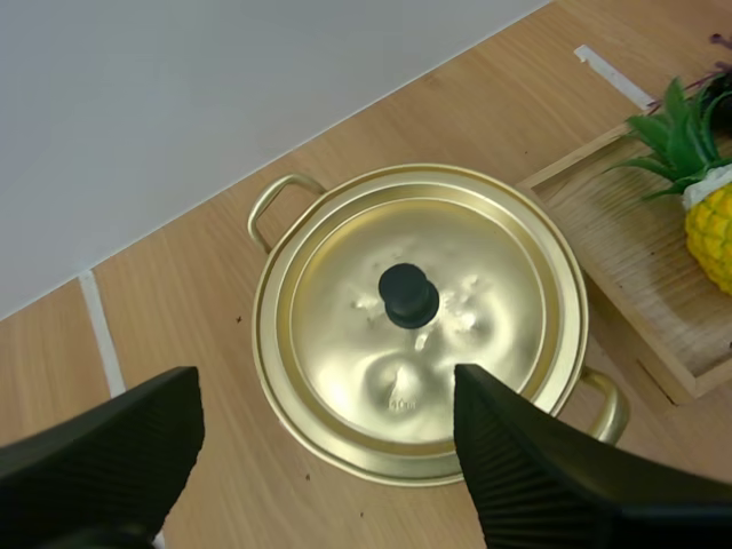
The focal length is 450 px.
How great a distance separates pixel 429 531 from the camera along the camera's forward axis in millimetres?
251

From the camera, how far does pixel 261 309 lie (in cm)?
24.3

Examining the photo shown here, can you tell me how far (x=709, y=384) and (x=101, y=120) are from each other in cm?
38.3

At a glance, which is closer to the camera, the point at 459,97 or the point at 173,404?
the point at 173,404

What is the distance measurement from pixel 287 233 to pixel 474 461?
0.597ft

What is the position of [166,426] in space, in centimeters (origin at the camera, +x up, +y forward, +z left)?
(-3.5, 9.9, 4.7)

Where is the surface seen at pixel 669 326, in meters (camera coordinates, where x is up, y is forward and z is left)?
(-0.032, 0.257, -0.173)

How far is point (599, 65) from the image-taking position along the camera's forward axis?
1.140 ft

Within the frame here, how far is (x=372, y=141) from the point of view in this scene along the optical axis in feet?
1.201

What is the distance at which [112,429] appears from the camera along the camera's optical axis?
0.264 feet

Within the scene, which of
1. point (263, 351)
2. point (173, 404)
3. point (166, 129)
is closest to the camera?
point (173, 404)

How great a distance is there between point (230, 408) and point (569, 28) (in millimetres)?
402

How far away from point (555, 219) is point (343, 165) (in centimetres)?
16.8

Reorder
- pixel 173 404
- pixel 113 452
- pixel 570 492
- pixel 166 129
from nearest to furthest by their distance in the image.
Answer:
pixel 570 492 → pixel 113 452 → pixel 173 404 → pixel 166 129

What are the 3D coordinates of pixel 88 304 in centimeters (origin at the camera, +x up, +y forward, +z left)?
(-2.7, 36.0, 23.3)

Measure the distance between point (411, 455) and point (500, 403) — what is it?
129 mm

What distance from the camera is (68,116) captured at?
0.871ft

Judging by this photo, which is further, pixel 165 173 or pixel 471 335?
pixel 165 173

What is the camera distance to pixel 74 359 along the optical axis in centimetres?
34.3

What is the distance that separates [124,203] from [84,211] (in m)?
0.027

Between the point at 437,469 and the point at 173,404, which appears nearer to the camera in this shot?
the point at 173,404

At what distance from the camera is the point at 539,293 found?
0.220 meters

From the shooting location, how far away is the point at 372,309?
22.8 cm
